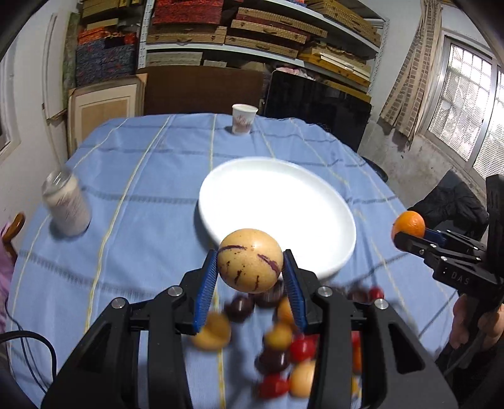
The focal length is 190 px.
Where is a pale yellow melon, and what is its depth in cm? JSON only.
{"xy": [250, 260], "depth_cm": 10.1}
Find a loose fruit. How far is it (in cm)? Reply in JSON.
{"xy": [277, 343], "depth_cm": 16.0}
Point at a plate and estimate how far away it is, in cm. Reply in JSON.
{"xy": [277, 214], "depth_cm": 31.8}
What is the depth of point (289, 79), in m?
1.123
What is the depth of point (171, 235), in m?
0.255
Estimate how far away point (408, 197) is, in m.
1.173
